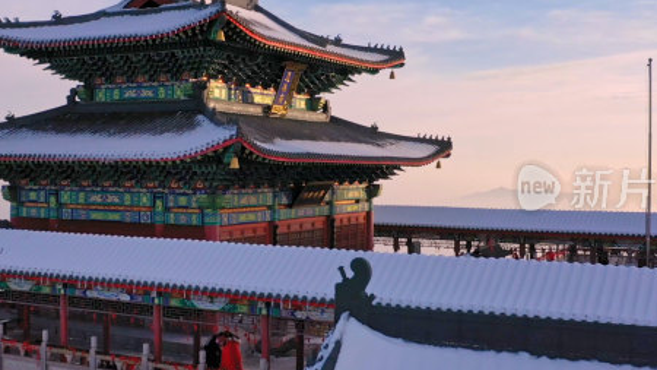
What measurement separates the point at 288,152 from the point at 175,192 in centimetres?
376

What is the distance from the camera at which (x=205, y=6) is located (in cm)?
2493

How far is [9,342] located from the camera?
19.4 m

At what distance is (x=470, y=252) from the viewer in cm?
3489

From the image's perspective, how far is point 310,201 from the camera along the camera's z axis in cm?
2884

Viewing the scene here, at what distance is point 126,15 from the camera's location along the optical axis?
95.4 ft

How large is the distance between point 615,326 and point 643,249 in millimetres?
24627

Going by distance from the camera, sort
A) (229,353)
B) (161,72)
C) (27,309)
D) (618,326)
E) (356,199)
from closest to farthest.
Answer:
(618,326) → (229,353) → (27,309) → (161,72) → (356,199)

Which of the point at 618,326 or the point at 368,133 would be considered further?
the point at 368,133

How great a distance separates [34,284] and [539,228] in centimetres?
2074

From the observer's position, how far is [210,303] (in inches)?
699

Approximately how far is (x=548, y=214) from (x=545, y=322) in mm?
26073

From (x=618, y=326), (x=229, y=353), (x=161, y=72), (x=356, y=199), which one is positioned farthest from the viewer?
(x=356, y=199)

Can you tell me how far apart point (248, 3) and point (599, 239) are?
1725 cm

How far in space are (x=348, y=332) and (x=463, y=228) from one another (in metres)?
25.6

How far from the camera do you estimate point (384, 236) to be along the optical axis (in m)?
37.5

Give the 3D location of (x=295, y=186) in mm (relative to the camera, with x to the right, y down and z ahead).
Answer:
(-1146, 48, 27586)

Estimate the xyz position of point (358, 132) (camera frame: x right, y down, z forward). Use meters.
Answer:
(1.22, -2.21, 33.97)

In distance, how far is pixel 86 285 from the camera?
746 inches

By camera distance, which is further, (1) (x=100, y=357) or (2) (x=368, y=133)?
(2) (x=368, y=133)

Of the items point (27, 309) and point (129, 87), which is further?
point (129, 87)

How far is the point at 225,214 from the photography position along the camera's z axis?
79.6 feet

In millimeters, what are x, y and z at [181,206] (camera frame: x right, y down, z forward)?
(-4503, 669, 24349)
